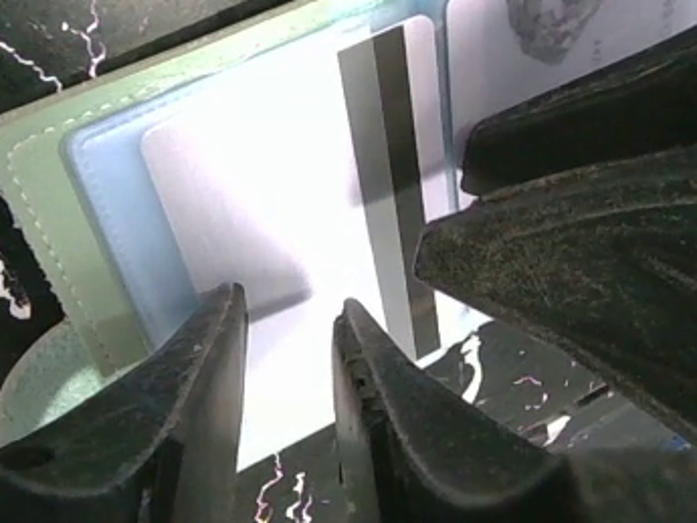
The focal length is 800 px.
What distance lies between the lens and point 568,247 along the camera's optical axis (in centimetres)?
12.2

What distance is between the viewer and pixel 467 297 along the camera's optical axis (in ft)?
0.447

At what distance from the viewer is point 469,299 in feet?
0.447

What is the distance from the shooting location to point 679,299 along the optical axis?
120mm

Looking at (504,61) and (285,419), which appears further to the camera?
(285,419)

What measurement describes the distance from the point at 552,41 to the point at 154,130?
79 mm

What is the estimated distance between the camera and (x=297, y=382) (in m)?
0.175

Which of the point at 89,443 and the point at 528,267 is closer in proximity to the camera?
the point at 89,443

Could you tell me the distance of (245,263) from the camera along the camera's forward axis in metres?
0.146

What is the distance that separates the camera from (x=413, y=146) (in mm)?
150

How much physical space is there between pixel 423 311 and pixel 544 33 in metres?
0.065

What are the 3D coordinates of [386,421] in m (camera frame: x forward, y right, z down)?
(0.087, 0.004, 0.017)

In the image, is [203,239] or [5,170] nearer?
[5,170]

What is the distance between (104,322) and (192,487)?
63 millimetres

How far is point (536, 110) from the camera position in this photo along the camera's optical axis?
145mm

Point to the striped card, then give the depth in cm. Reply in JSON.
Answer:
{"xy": [291, 152], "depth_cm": 13.7}

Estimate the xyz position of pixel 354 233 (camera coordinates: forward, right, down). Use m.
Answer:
(0.155, 0.001, -0.006)

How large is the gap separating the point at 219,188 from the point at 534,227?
0.052 meters
